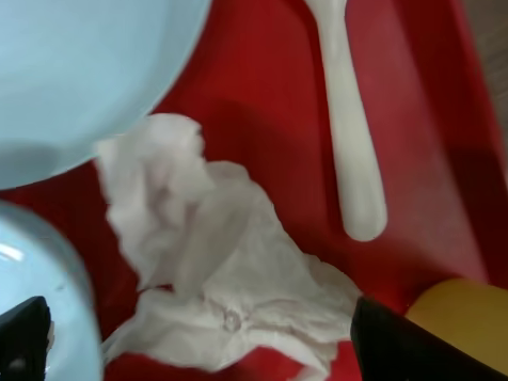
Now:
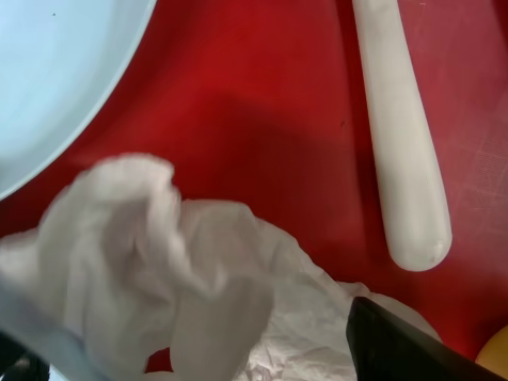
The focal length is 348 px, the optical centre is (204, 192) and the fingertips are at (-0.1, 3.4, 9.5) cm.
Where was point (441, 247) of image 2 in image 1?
[379, 224]
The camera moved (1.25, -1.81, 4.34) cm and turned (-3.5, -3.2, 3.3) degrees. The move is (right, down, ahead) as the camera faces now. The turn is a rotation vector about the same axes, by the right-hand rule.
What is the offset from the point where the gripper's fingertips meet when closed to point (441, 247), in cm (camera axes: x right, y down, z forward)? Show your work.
Same point in image 1: (379, 224)
Lens distortion: small
With the camera's turn undone = (379, 224) rotated by (3.5, 3.2, -3.3) degrees = (405, 192)
Disparity in y = 192 - 247 = -55 px
Pixels from centre = 192 - 192 = 0 px
Depth = (focal length * move down - pixels from centre * move ahead) / disparity = (348 * (-1.81) - 0 * 4.34) / (-55) = (-629.88 - 0) / (-55) = -629.88 / (-55) = 11.5 cm
Right of the camera = (x - centre x) * depth / focal length = (441 - 204) * 11.5 / 348 = 7.8 cm
Down from the camera = (y - centre y) * depth / focal length = (247 - 192) * 11.5 / 348 = 1.8 cm
From the fingertips = (right, down, depth) - fingertips = (7.8, 1.8, 11.5) - (-0.1, 3.4, 9.5) = (7.9, -1.6, 2.0) cm
Would the fingertips close on that exact spot? no
